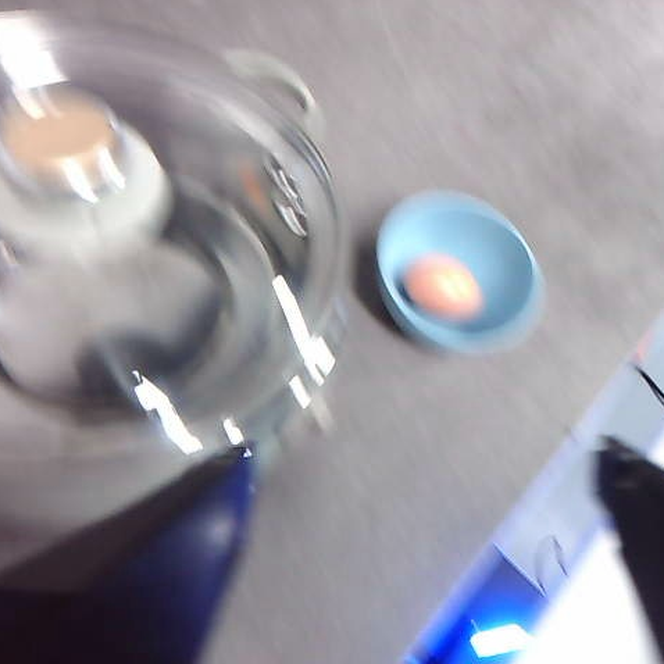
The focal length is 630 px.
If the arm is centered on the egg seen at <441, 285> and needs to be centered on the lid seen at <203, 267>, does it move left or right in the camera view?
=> left
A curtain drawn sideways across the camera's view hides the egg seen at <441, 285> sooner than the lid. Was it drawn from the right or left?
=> right
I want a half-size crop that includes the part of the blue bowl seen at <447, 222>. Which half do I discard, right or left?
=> left
